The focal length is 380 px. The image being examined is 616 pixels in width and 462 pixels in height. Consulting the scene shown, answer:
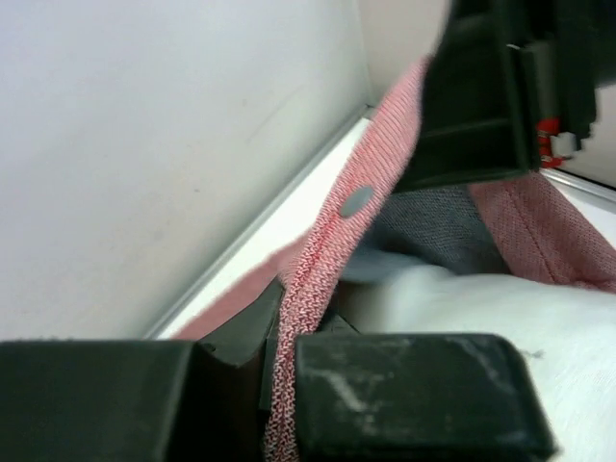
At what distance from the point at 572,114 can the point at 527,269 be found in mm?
108

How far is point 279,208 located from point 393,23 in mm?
430

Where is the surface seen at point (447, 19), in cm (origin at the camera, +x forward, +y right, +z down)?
(14.8, 5.4, -8.6)

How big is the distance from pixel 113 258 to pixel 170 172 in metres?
0.170

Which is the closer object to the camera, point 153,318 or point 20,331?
point 20,331

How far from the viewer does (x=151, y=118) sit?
1.824ft

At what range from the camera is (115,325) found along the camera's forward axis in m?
0.683

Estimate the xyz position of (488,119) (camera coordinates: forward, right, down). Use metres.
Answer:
(0.153, 0.073, -0.048)

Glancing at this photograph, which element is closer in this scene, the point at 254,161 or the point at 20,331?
the point at 20,331

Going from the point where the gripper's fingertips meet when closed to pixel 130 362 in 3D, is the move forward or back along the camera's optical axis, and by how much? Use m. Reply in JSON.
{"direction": "back", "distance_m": 0.116}

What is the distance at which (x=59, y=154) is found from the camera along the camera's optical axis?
484mm

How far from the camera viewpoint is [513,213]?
212 mm

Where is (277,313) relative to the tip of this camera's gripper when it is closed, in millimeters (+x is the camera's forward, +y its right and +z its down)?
(-52, -3, 4)

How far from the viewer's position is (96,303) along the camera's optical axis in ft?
2.070

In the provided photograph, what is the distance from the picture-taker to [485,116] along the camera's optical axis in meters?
0.153

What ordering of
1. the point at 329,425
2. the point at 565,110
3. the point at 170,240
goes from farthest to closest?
the point at 170,240
the point at 565,110
the point at 329,425

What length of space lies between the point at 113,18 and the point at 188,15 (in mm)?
106

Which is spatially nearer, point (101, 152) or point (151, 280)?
point (101, 152)

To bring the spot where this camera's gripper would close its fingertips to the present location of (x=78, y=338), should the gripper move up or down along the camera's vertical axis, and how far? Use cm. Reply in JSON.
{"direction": "down", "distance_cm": 15.8}

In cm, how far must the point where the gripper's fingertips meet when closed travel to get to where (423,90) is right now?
9.7

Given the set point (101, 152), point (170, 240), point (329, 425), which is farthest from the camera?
point (170, 240)

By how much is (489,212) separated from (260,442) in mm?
195

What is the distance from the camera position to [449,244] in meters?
0.231

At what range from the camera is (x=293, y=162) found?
0.851 metres

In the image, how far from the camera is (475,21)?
14.2 centimetres

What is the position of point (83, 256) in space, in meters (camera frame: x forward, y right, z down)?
(0.575, -0.351, 0.031)

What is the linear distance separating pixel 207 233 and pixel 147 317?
7.87 inches
